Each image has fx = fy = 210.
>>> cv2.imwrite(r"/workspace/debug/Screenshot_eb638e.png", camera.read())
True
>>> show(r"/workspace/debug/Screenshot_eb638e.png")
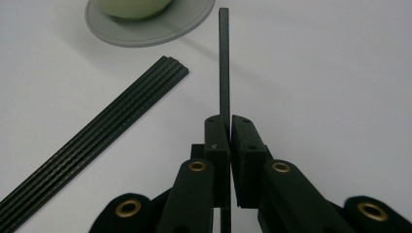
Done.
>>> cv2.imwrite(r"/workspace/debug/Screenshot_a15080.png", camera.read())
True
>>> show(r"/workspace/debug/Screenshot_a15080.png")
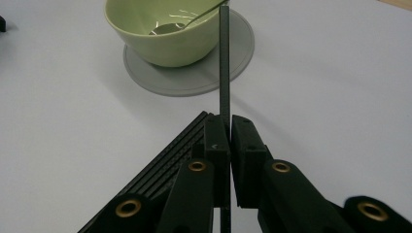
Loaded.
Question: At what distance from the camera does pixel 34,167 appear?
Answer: Roughly 20.0 cm

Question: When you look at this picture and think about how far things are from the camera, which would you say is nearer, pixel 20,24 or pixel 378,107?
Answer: Pixel 378,107

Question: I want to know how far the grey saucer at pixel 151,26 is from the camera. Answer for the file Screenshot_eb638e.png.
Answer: Roughly 23.2 cm

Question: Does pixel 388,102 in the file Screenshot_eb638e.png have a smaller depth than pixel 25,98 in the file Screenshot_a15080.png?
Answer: Yes

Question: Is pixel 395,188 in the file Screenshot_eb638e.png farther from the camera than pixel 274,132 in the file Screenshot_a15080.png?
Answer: No

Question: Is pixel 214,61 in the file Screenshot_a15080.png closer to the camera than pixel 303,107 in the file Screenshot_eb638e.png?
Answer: No

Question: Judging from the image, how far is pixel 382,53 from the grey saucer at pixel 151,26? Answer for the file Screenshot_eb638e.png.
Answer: Roughly 23.2 cm

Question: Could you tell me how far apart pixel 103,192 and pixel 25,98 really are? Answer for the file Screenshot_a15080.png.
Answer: Roughly 16.1 cm

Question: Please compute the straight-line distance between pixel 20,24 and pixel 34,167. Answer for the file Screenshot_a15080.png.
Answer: Roughly 24.8 cm

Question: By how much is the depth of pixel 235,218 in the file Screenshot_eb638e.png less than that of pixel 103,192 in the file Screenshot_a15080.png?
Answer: 4.6 cm

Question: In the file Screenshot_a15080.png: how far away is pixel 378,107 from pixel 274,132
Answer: Roughly 10.2 cm

